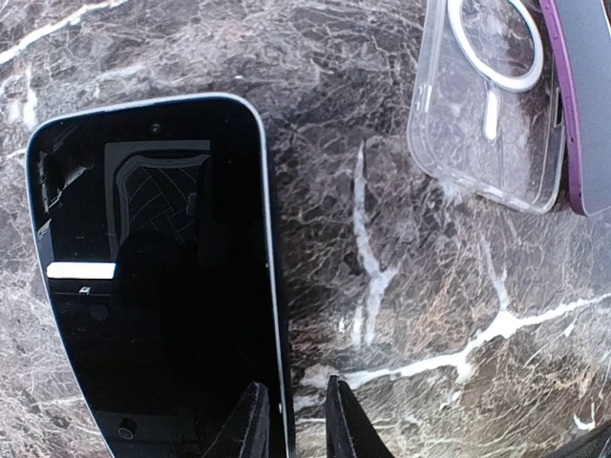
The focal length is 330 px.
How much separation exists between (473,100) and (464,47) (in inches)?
0.91

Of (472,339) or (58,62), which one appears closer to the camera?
(58,62)

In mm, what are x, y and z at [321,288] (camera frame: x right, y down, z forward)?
(8, 20, 109)

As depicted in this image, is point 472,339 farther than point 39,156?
Yes

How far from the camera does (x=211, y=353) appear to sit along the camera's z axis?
101 mm

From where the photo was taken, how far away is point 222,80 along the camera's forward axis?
0.322 feet

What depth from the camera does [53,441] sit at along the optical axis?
104 millimetres

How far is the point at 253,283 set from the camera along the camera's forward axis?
10.0 cm

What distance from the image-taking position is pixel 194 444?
106mm

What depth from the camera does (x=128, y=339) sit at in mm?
98

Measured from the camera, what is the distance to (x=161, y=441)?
4.13 inches

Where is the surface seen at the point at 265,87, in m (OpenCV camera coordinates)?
(-0.010, -0.047, 0.100)

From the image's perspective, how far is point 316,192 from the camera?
0.347 feet

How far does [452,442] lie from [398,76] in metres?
0.17

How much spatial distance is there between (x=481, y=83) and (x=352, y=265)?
90 mm

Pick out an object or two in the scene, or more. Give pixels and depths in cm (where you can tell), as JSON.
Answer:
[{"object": "purple-edged phone", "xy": [581, 95]}, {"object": "clear phone case", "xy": [488, 106]}, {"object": "black-screened phone", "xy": [153, 277], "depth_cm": 9.6}]

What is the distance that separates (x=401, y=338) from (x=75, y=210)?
12.4 cm

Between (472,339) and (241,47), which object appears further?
(472,339)
